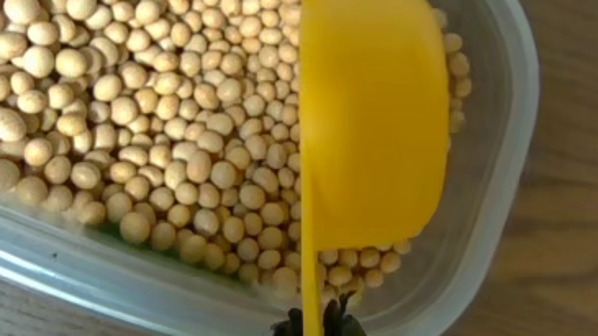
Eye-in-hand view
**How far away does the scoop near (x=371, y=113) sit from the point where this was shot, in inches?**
4.1 inches

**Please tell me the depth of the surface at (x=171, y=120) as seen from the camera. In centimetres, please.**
14.7 centimetres

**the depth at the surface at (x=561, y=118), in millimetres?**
244 millimetres

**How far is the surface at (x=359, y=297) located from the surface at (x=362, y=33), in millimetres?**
75 millimetres

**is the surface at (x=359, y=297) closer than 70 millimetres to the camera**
no

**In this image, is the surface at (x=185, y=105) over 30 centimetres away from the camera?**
no

